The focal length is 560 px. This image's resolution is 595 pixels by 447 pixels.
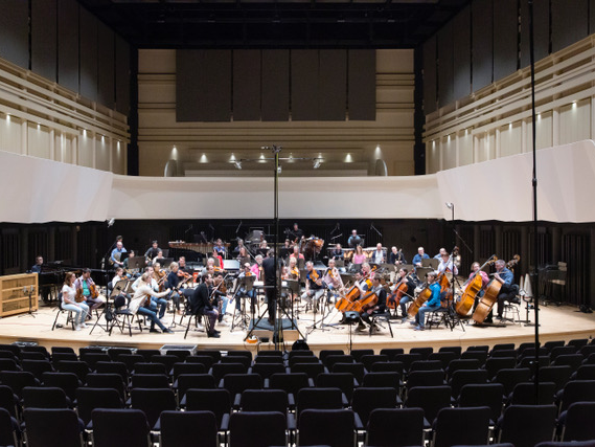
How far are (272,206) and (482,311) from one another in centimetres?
1205

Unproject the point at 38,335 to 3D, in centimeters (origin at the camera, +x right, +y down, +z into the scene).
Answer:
(-560, 242, 1188)

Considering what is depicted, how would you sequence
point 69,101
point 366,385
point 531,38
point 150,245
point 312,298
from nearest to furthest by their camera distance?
point 531,38, point 366,385, point 312,298, point 69,101, point 150,245

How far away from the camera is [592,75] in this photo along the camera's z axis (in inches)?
588

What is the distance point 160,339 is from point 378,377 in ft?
21.1

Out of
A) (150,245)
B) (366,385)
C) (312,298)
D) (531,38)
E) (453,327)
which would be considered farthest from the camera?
(150,245)

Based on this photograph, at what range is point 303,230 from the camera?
25.1 m

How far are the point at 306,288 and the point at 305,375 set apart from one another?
7.83 metres

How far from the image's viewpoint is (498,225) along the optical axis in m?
19.5

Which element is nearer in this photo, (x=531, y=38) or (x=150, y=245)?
(x=531, y=38)

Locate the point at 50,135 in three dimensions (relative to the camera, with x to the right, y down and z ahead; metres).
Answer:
(-8.89, -3.17, 19.83)

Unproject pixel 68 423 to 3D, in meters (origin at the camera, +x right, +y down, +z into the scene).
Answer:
(-1.86, 1.62, 4.48)

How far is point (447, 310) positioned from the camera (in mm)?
12393

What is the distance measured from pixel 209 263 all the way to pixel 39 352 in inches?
215

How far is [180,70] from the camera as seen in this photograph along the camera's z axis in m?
26.5

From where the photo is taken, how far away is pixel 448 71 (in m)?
24.2

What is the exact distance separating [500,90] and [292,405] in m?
17.4

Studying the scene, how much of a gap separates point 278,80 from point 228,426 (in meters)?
23.5

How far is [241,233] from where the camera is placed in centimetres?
2463

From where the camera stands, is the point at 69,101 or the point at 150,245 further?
the point at 150,245

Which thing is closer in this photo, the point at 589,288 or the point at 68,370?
the point at 68,370

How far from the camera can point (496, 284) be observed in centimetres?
1248

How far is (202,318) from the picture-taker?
45.7 ft
